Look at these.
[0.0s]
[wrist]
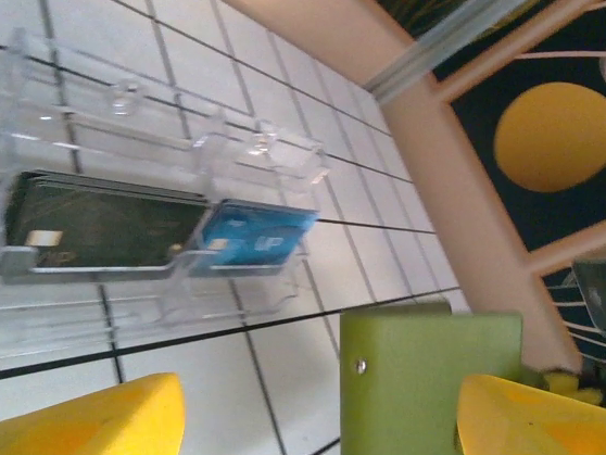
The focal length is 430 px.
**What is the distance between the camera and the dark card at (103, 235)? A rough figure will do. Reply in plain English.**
The dark card at (103, 235) sits about 8 in away.

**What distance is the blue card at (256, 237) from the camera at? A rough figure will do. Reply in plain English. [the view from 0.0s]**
Roughly 11 in.

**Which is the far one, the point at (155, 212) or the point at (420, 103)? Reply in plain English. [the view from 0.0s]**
It's the point at (420, 103).

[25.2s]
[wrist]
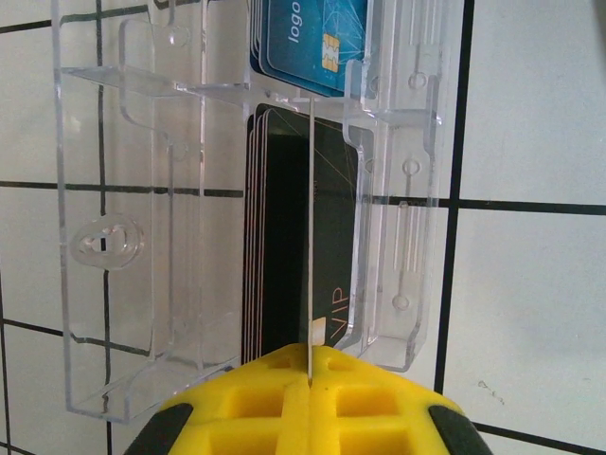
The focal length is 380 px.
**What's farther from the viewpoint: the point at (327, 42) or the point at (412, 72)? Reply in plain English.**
The point at (412, 72) is further.

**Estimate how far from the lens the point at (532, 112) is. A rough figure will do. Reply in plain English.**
The depth is 6 in.

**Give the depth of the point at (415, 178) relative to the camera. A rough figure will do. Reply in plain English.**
Estimated at 7 in.

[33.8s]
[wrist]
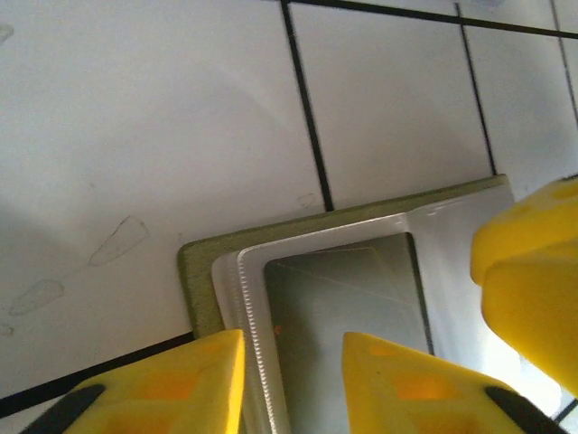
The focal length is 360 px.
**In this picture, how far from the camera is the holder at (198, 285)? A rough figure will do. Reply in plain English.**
Roughly 4 in.

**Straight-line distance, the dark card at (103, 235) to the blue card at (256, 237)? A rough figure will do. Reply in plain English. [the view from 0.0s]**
Estimated: 4 in.

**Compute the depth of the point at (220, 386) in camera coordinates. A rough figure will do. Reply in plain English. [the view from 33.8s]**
Estimated at 3 in.

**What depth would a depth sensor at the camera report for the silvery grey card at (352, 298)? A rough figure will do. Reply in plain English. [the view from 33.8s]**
Roughly 4 in.

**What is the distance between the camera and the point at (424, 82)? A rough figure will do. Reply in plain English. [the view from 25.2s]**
Close to 6 in.

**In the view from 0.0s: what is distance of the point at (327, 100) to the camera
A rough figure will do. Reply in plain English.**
Maybe 25 in.

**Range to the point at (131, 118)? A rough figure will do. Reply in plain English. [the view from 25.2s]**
8 in, roughly.

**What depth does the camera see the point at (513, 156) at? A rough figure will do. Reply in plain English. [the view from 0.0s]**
The point at (513, 156) sits about 28 in away.

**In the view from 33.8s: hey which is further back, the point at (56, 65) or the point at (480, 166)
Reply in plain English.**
The point at (480, 166) is the more distant one.

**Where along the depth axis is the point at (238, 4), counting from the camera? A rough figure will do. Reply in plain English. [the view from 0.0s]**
Approximately 22 in.

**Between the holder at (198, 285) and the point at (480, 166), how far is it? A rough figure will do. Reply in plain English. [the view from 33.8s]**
Looks like 5 in.

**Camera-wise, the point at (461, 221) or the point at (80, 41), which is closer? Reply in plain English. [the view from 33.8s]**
Closer: the point at (80, 41)

